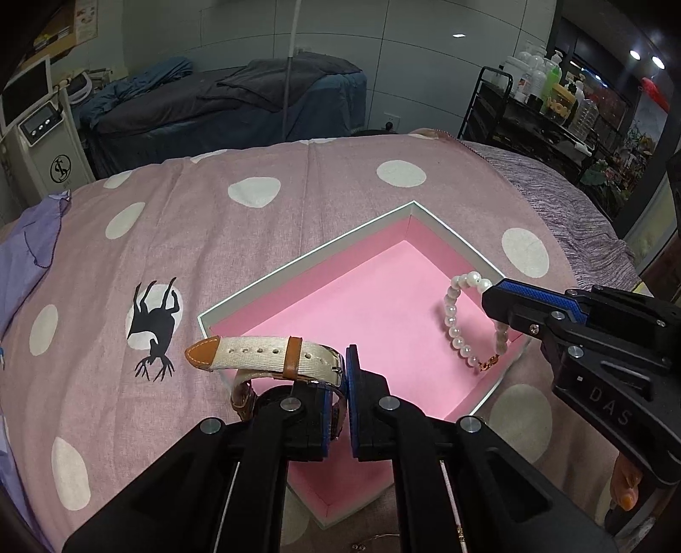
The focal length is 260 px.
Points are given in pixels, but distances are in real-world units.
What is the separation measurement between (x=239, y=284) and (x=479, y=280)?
0.19 m

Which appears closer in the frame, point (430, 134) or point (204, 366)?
point (204, 366)

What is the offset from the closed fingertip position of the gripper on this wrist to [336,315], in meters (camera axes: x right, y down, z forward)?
(-0.003, -0.011, 0.077)

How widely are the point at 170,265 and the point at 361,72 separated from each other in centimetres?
110.5

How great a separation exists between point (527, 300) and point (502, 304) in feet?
0.06

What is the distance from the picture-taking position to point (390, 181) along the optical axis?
0.31m

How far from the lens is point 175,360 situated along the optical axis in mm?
174

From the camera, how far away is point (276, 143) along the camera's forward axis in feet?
2.41

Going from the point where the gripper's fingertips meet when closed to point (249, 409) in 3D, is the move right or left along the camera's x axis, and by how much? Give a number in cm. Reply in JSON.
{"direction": "left", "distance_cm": 4.5}

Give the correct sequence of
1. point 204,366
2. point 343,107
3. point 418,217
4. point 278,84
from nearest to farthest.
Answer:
point 204,366 < point 418,217 < point 278,84 < point 343,107

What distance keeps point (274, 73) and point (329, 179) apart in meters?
0.58

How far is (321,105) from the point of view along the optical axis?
0.67m

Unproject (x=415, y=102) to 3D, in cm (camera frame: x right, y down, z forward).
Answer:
(36.4, -89.3, 100.0)

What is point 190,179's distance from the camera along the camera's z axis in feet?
1.02

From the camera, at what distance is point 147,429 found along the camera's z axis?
134mm

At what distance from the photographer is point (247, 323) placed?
0.19 meters

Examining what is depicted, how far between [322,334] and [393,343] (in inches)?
2.18

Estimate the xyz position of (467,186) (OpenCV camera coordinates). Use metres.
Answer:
(0.174, -0.136, 0.308)

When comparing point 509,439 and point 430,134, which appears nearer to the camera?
point 509,439

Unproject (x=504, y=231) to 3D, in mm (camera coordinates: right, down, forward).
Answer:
(195, -66, 262)

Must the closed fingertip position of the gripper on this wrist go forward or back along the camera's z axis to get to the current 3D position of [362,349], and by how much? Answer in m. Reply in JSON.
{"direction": "forward", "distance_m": 0.062}

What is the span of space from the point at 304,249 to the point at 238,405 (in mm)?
165

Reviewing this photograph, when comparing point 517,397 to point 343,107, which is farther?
point 343,107

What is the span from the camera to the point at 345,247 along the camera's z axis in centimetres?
20.4

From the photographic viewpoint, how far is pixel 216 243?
24.3cm

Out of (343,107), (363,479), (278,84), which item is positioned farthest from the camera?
(343,107)

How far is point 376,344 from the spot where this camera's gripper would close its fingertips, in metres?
0.07
